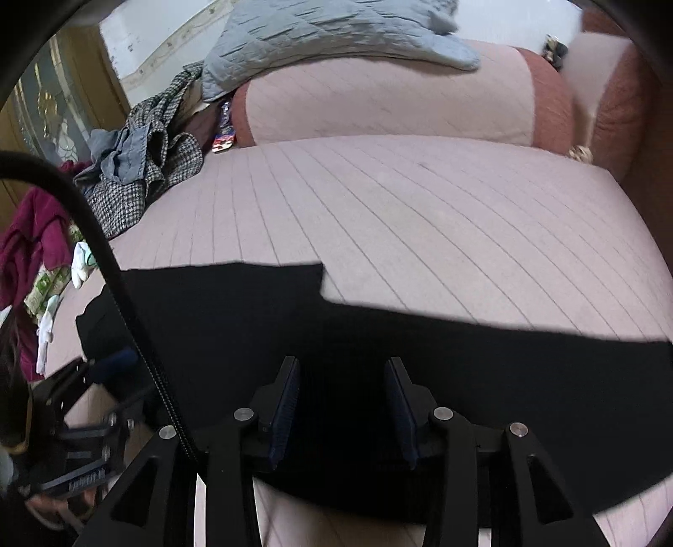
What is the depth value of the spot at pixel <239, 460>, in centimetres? 5.7 cm
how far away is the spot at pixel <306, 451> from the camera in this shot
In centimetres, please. 12.3 cm
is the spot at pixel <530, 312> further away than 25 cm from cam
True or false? False
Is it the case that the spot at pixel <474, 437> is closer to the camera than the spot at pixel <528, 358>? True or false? True
